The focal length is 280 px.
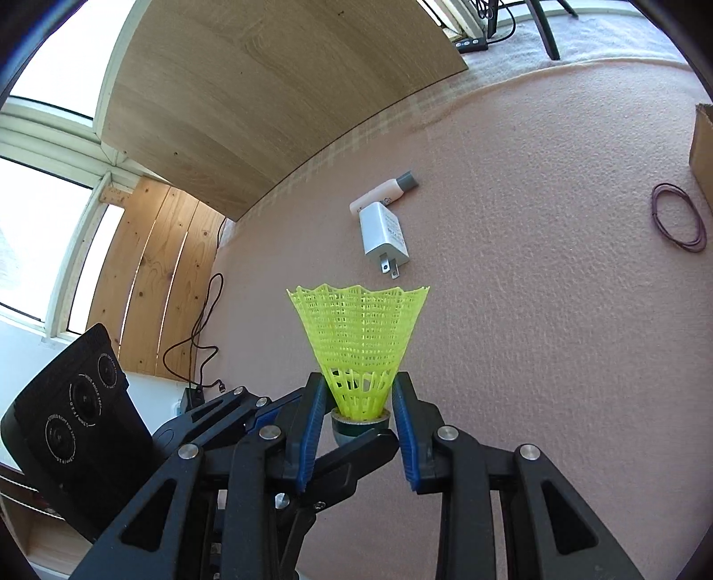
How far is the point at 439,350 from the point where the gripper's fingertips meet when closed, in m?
0.081

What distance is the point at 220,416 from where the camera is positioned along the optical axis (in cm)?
13.6

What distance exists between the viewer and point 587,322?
0.399 ft

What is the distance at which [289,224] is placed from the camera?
378mm

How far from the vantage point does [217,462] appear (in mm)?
68

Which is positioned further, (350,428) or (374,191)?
(374,191)

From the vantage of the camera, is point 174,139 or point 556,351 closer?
point 556,351

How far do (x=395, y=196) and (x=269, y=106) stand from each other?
263mm

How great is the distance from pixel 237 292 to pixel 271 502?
0.440 m

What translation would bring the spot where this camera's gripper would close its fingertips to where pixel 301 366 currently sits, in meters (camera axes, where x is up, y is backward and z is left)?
(-0.023, -0.152, 0.061)

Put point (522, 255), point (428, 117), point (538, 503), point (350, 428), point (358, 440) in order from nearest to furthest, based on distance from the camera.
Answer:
1. point (538, 503)
2. point (358, 440)
3. point (350, 428)
4. point (522, 255)
5. point (428, 117)

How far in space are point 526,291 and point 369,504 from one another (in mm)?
201

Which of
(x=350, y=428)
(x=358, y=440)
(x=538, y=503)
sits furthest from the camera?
(x=350, y=428)

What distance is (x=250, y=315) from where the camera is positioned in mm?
389

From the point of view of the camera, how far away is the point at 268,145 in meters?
0.376

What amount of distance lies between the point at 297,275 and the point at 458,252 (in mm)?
202

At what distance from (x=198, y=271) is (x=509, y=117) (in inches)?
25.51

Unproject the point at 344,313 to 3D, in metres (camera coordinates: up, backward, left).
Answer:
(-0.002, -0.122, 0.006)

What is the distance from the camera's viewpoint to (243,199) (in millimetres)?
497

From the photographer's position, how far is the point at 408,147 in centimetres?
25.7

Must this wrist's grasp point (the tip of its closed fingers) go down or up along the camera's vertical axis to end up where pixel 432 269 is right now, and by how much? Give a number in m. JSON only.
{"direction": "up", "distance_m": 0.068}

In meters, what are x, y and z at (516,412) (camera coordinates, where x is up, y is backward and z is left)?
(-0.062, -0.140, -0.097)

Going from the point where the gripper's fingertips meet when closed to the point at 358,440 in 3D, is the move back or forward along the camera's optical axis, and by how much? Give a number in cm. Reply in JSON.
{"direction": "back", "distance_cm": 3.8}

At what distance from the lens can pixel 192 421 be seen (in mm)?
132

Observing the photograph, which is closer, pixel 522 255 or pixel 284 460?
pixel 284 460

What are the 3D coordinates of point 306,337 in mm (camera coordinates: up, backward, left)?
(-29, -287, 54)

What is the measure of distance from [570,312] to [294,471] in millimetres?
166
